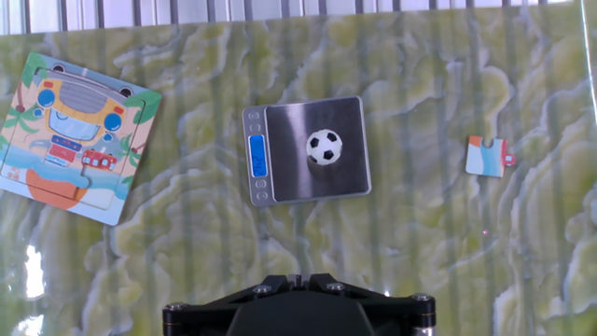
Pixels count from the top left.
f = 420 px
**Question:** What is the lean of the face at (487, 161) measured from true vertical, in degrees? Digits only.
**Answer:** 89

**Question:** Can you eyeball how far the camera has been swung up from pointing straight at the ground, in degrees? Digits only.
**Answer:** 2

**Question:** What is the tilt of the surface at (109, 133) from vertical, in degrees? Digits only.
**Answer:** 89

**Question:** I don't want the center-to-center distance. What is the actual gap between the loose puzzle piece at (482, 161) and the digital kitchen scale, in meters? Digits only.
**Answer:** 0.11

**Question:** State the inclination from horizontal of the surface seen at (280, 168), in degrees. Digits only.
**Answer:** 2

